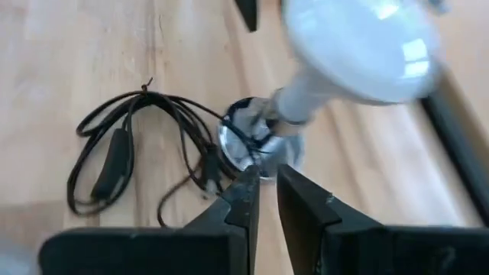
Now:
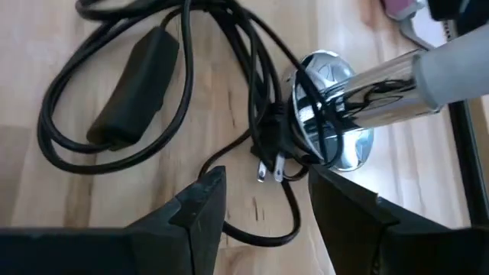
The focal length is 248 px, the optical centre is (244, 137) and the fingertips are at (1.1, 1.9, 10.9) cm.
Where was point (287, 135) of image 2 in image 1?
[217, 166]
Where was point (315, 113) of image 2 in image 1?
[244, 144]
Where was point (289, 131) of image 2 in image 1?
[219, 164]
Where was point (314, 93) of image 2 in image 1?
[239, 132]
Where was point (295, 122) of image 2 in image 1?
[222, 156]
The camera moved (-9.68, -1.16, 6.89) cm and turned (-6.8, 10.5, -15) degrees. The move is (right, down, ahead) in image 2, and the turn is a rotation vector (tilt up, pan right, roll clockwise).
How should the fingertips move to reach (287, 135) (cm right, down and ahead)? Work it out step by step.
In image 1: (217, 166)
Lens distortion: small
Without the rotation = (217, 166) rotated by (6.8, -10.5, 15) degrees = (167, 123)
Shift in x = 167 - 287 = -120 px
Pixels from centre = 167 - 244 = -77 px
Depth = (focal length * move right - pixels from centre * move ahead) / shift = (248 * (-9.68) - (-77) * 6.89) / (-120) = (-2400.64 - (-530.53)) / (-120) = -1870.11 / (-120) = 15.6 cm
Right of the camera = (x - centre x) * depth / focal length = (287 - 244) * 15.6 / 248 = 2.7 cm
Down from the camera = (y - centre y) * depth / focal length = (135 - 137) * 15.6 / 248 = -0.1 cm
From the fingertips = (right, down, depth) - fingertips = (2.7, -0.1, 15.6) - (1.1, 1.9, 10.9) = (1.6, -2.0, 4.7) cm
If I closed now, would that point be between the fingertips? no
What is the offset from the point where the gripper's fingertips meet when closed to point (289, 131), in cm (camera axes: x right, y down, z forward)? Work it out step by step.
In image 1: (219, 164)
Lens distortion: small
Without the rotation = (219, 164) rotated by (6.8, -10.5, 15) degrees = (170, 121)
Shift in x = 170 - 289 = -119 px
Pixels from centre = 170 - 244 = -74 px
Depth = (focal length * move right - pixels from centre * move ahead) / shift = (248 * (-9.68) - (-74) * 6.89) / (-119) = (-2400.64 - (-509.86)) / (-119) = -1890.78 / (-119) = 15.9 cm
Right of the camera = (x - centre x) * depth / focal length = (289 - 244) * 15.9 / 248 = 2.9 cm
Down from the camera = (y - centre y) * depth / focal length = (131 - 137) * 15.9 / 248 = -0.4 cm
From the fingertips = (right, down, depth) - fingertips = (2.9, -0.4, 15.9) - (1.1, 1.9, 10.9) = (1.8, -2.3, 5.0) cm
If I closed now, would that point be between the fingertips? no
